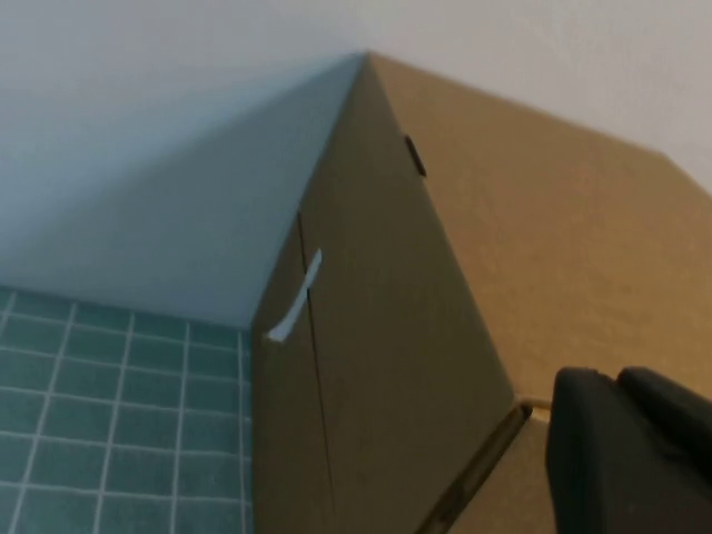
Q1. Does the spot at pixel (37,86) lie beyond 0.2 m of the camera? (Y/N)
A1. Y

